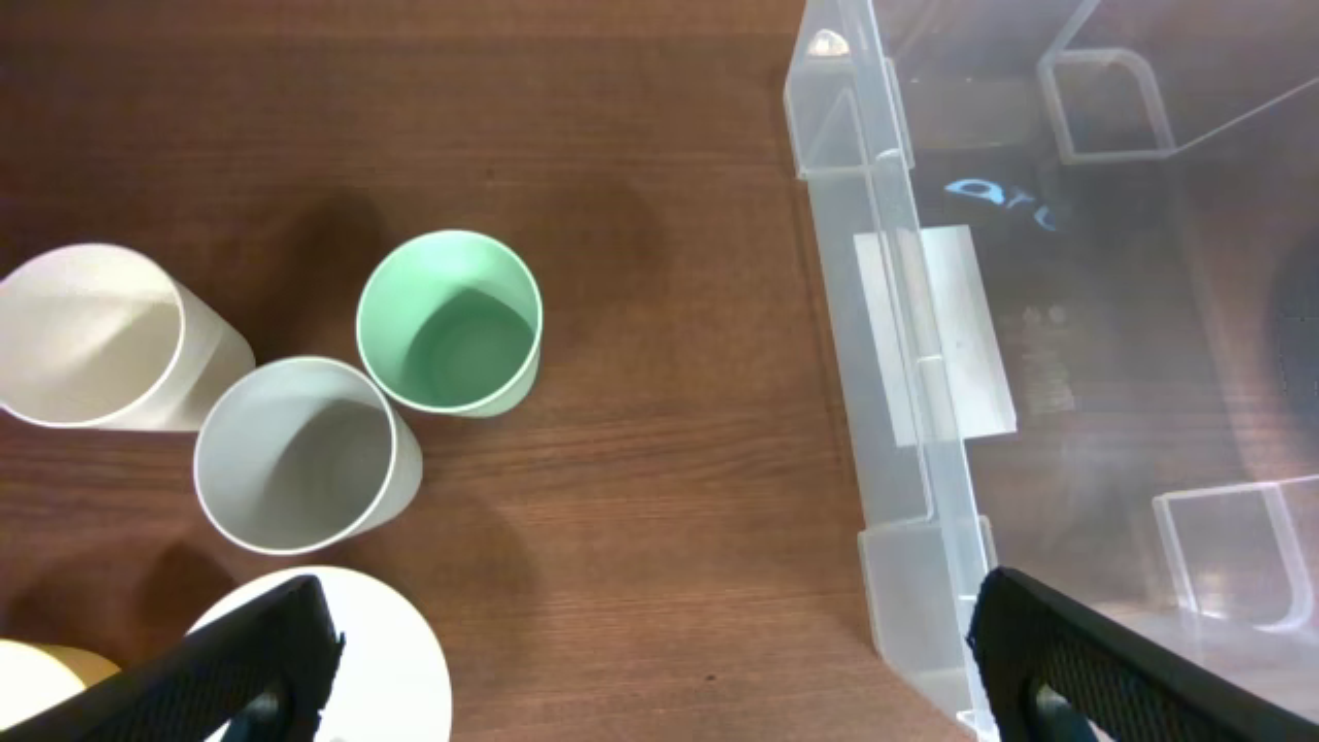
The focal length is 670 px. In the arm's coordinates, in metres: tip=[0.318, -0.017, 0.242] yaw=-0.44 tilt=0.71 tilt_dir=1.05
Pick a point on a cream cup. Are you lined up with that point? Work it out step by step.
Cream cup: pixel (93, 336)
Where the gripper would land if lowered straight down: (625, 564)
Gap right in the image ≈ -0.245 m
Gap up in the image ≈ 0.099 m
Image right, in the arm's axes = (cos(yaw), sin(yaw)) = (cos(-0.44), sin(-0.44)) = (0.905, -0.426)
Image up, in the arm's axes = (-sin(yaw), cos(yaw)) = (0.426, 0.905)
Move = gap right * image right + gap up * image up = -0.245 * (0.905, -0.426) + 0.099 * (0.426, 0.905) = (-0.180, 0.194) m
Goal = tip + move = (0.318, -0.017) + (-0.180, 0.194) = (0.138, 0.177) m
Length of the move = sqrt((-0.180)^2 + 0.194^2) = 0.265 m
Lined up (within 0.02 m)? 0.265 >= 0.02, so no
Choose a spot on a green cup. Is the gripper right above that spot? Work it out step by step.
Green cup: pixel (450, 324)
Where the gripper would land if lowered straight down: (625, 564)
Gap right in the image ≈ -0.095 m
Gap up in the image ≈ 0.121 m
Image right, in the arm's axes = (cos(yaw), sin(yaw)) = (cos(-0.44), sin(-0.44)) = (0.905, -0.426)
Image up, in the arm's axes = (-sin(yaw), cos(yaw)) = (0.426, 0.905)
Move = gap right * image right + gap up * image up = -0.095 * (0.905, -0.426) + 0.121 * (0.426, 0.905) = (-0.034, 0.150) m
Goal = tip + move = (0.318, -0.017) + (-0.034, 0.150) = (0.284, 0.133) m
Length of the move = sqrt((-0.034)^2 + 0.150^2) = 0.154 m
Lined up (within 0.02 m)? 0.154 >= 0.02, so no
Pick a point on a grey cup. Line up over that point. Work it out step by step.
Grey cup: pixel (306, 454)
Where the gripper would land if lowered straight down: (625, 564)
Gap right in the image ≈ -0.158 m
Gap up in the image ≈ 0.051 m
Image right, in the arm's axes = (cos(yaw), sin(yaw)) = (cos(-0.44), sin(-0.44)) = (0.905, -0.426)
Image up, in the arm's axes = (-sin(yaw), cos(yaw)) = (0.426, 0.905)
Move = gap right * image right + gap up * image up = -0.158 * (0.905, -0.426) + 0.051 * (0.426, 0.905) = (-0.121, 0.113) m
Goal = tip + move = (0.318, -0.017) + (-0.121, 0.113) = (0.197, 0.096) m
Length of the move = sqrt((-0.121)^2 + 0.113^2) = 0.166 m
Lined up to begin with (within 0.02 m)? 0.166 >= 0.02, so no
